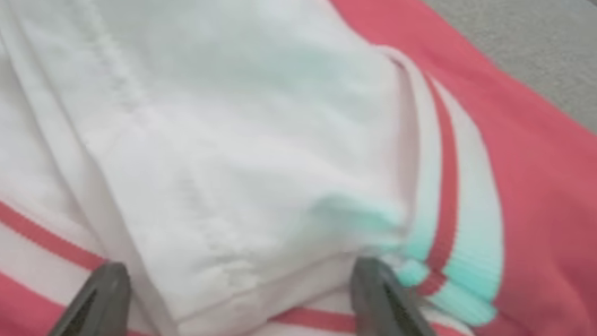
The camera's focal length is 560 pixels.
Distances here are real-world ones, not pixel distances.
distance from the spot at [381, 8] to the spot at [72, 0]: 9.5 cm
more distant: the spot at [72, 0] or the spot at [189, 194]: The spot at [72, 0]
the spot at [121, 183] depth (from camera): 10.2 cm
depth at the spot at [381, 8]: 18.1 cm
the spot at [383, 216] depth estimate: 10.1 cm
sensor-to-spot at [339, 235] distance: 10.1 cm
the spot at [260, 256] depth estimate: 9.7 cm
